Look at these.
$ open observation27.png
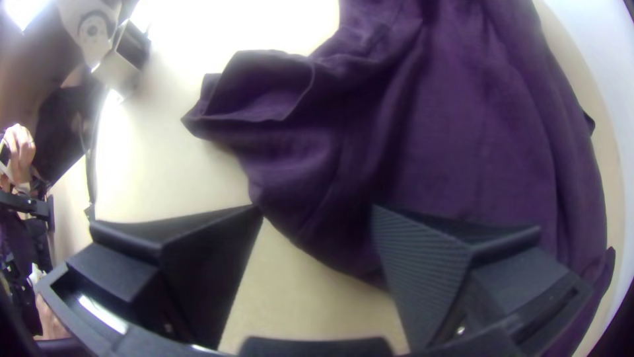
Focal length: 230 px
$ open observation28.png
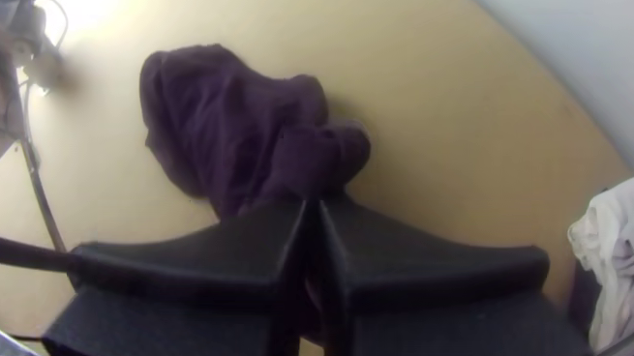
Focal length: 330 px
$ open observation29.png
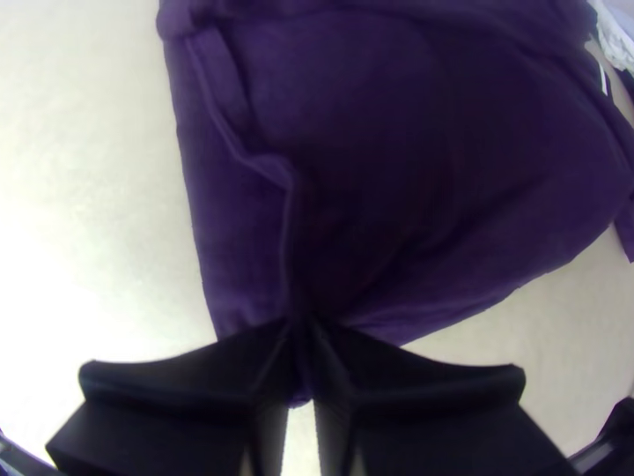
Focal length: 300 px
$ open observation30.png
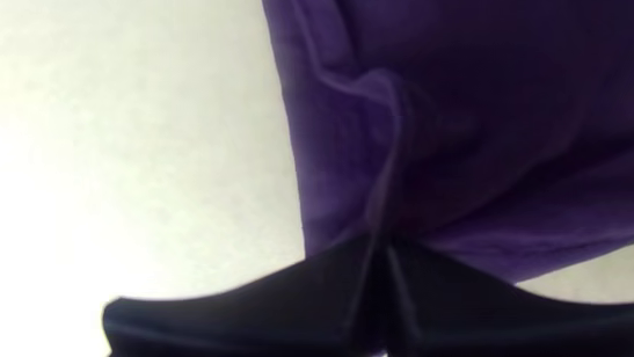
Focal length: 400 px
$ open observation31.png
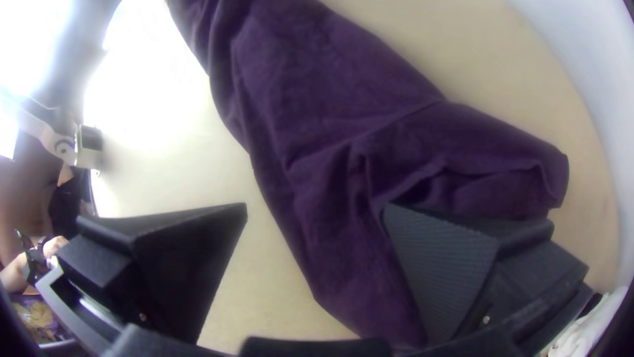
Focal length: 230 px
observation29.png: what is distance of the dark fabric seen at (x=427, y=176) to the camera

About 5.6 inches from the camera.

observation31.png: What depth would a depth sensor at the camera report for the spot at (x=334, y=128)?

Its depth is about 5.9 inches.

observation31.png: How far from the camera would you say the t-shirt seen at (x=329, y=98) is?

6.2 inches.

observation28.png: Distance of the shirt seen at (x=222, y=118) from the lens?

The camera is 13.5 inches from the shirt seen at (x=222, y=118).

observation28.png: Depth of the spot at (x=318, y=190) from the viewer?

Roughly 4.0 inches from the viewpoint.

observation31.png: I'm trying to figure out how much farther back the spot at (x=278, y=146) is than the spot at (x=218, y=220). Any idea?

3.2 inches more distance.

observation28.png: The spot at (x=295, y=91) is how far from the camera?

About 14.8 inches from the camera.

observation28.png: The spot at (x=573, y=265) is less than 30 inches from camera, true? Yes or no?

Yes

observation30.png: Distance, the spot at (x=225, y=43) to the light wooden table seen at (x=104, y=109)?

Around 2.5 inches.

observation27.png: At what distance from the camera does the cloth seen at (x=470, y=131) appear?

4.9 inches.

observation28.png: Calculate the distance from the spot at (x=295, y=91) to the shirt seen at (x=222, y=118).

About 3.6 inches.

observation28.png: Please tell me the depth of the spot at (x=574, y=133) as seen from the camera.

I'd estimate 16.6 inches.

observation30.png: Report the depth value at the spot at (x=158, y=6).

About 6.8 inches.

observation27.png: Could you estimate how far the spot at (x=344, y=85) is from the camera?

It's 5.0 inches away.

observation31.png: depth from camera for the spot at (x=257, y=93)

It's roughly 6.8 inches from the lens.

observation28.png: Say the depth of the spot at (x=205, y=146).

It's about 13.6 inches away.

